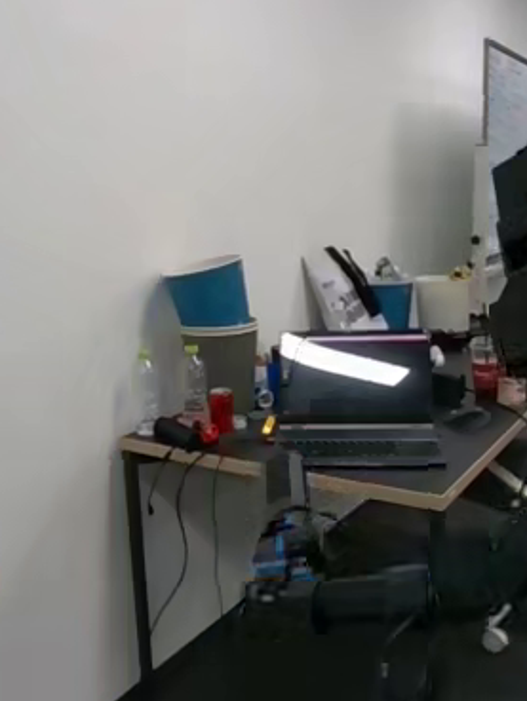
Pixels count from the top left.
Q1. Estimate how far from the lens pixel (330, 346) is. [feet]
A1. 5.8 ft

Q2. How far into the scene is pixel (113, 130), counting from the camera? [feet]
A2. 5.5 ft

Q3. Camera distance of pixel (419, 251)? [feet]
A3. 10.6 ft

Q4. How far is pixel (73, 624) from where the picture was taken? [feet]
A4. 5.5 ft

Q5. camera to pixel (151, 584) distance pls
[feet]
A5. 6.2 ft

Q6. What's the distance between pixel (113, 130) and pixel (233, 143)? [feet]
A6. 1.5 ft

Q7. Pick the farther one: pixel (233, 143) or pixel (120, 390).
A7. Pixel (233, 143)

